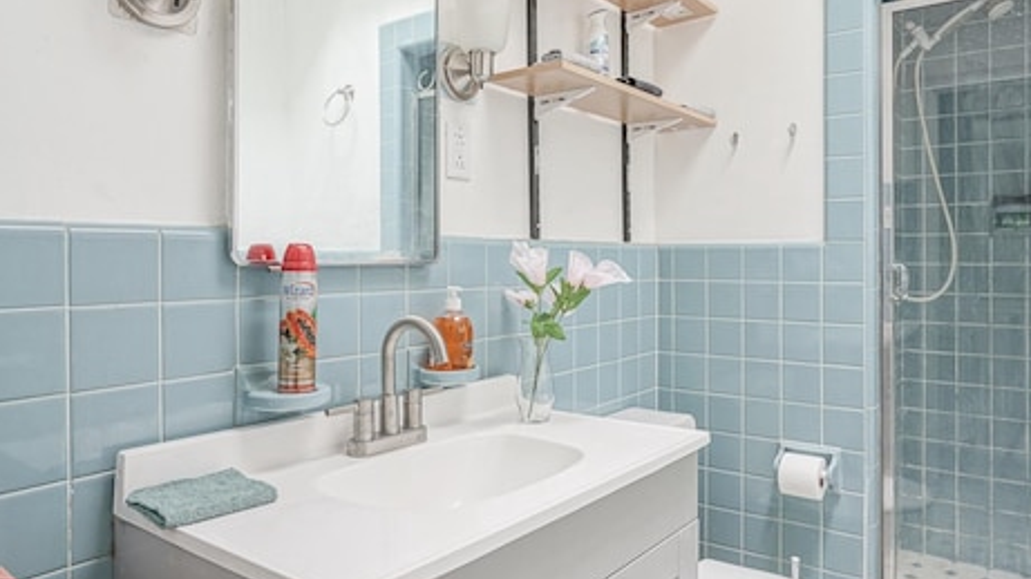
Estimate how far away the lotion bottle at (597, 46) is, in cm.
182.3
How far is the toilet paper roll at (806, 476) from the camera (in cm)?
186.5
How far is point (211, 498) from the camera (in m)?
0.913
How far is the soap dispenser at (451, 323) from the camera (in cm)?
139.2
